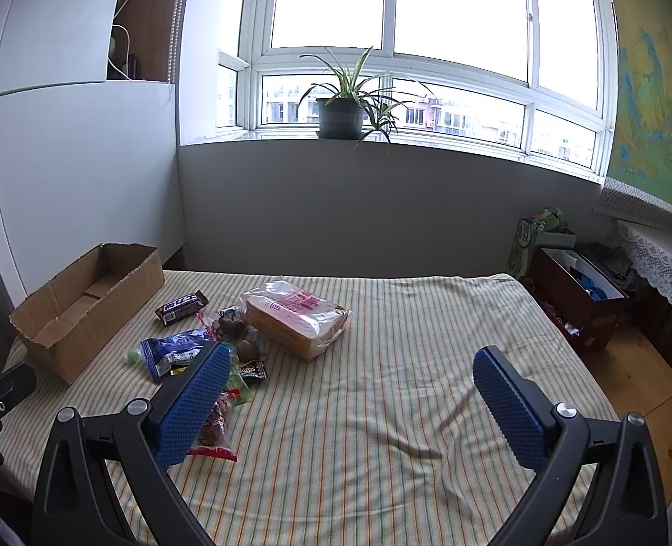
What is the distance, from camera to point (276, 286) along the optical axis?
365 millimetres

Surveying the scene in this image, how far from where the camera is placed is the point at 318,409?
0.26 m

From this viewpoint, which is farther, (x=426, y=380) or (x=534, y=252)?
(x=534, y=252)

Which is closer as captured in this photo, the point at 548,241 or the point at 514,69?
the point at 548,241

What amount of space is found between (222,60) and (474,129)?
134.5 centimetres

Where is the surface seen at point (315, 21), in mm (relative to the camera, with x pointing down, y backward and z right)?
(-1300, -1112, -123)

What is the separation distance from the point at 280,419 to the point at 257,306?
129mm

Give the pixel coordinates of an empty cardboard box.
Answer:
[86,308]

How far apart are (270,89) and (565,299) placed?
1598 mm

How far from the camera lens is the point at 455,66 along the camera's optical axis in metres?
1.19

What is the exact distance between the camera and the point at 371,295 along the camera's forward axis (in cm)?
42.9

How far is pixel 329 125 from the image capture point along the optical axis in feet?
2.43

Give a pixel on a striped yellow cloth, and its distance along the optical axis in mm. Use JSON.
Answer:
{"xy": [396, 389], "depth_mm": 278}

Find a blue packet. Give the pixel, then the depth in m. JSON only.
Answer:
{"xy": [173, 348], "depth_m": 0.288}

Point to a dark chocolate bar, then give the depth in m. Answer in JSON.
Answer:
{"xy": [181, 307], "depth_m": 0.356}

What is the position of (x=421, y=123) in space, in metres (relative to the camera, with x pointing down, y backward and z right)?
(-0.799, -1.387, 0.457)

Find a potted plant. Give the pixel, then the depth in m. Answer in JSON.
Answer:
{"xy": [342, 113], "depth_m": 0.710}

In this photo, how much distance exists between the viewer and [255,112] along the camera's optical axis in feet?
4.39

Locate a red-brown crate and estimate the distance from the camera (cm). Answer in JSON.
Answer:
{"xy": [581, 299], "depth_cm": 53.9}

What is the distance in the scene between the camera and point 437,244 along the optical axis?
2.893 feet

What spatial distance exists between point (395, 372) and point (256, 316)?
165mm

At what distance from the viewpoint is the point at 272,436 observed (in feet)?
0.75

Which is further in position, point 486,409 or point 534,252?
point 534,252
